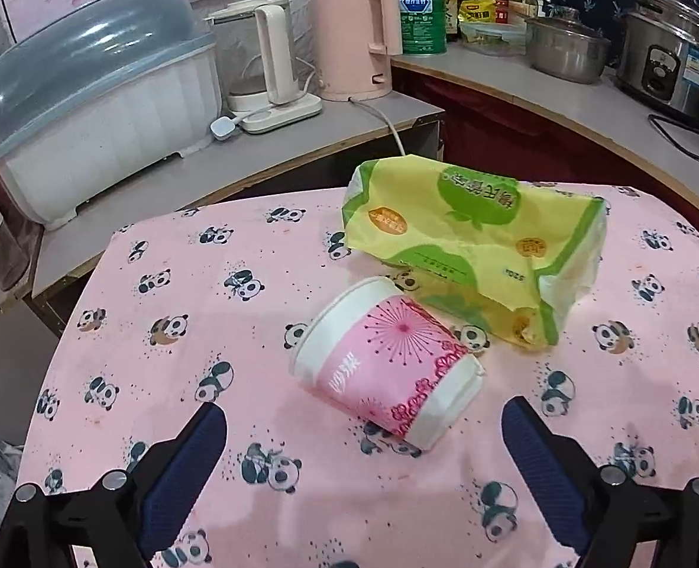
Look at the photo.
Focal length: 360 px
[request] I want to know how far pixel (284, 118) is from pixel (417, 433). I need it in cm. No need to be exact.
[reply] Approx. 53 cm
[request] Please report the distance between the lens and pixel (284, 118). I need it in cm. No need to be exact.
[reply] Approx. 54 cm
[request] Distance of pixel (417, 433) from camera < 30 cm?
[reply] Yes
